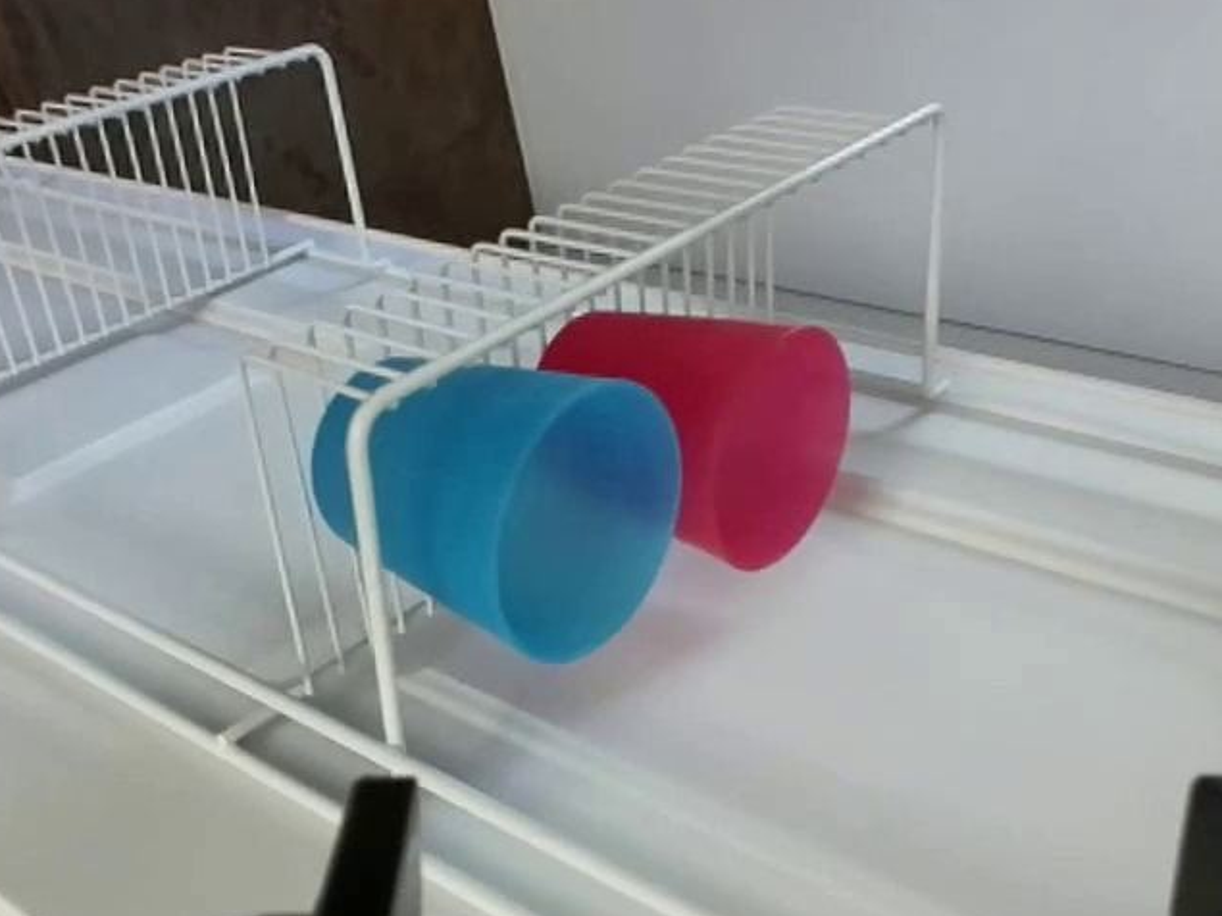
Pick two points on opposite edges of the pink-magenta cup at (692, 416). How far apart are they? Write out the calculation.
Actual size ~ 6.7 cm
Opposite edges: (683, 543), (699, 318)
Size in the image = sqrt((699 - 683)**2 + (543 - 318)**2) = 226 px
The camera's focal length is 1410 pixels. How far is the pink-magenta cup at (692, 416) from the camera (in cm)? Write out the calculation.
Distance from the camera = focal length * actual size / size in the image = 1410 * 6.7 / 226 = 41.8 cm
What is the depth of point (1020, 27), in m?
1.012
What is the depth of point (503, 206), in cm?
143.0
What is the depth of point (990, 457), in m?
0.518
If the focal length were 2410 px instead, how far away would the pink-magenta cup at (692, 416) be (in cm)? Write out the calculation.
Distance from the camera = focal length * actual size / size in the image = 2410 * 6.7 / 226 = 71.4 cm
